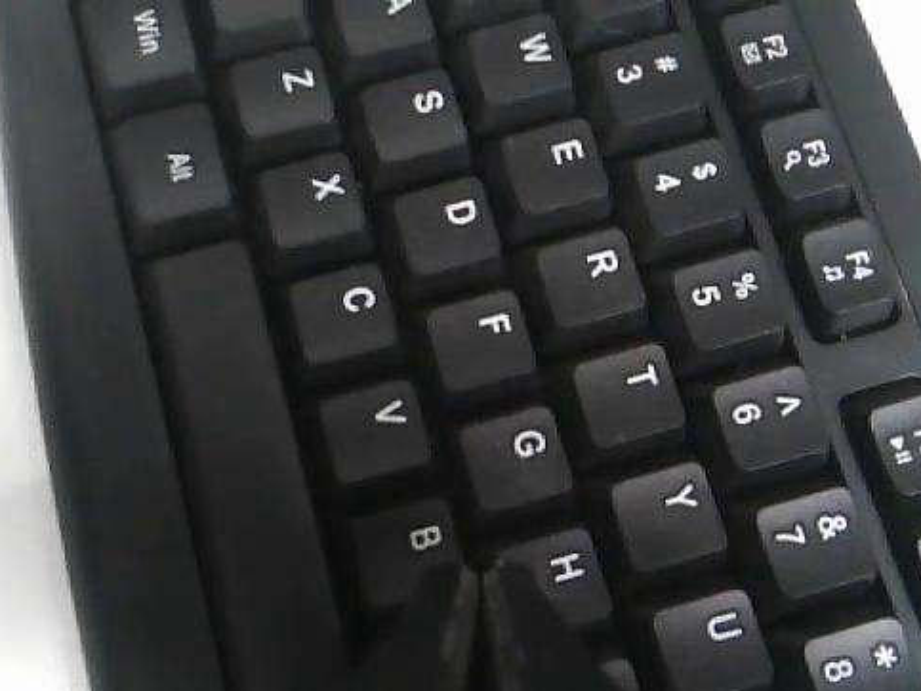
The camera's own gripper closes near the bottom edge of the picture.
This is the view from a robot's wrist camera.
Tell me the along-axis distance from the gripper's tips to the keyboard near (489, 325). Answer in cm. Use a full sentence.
Moving straight along its axis, the tool tip reaches the level of the keyboard near (489, 325) after 3.6 cm.
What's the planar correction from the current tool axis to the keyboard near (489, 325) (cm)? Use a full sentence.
You point straight at the keyboard near (489, 325) after moving 0.2 cm to the right and 3.8 cm up.
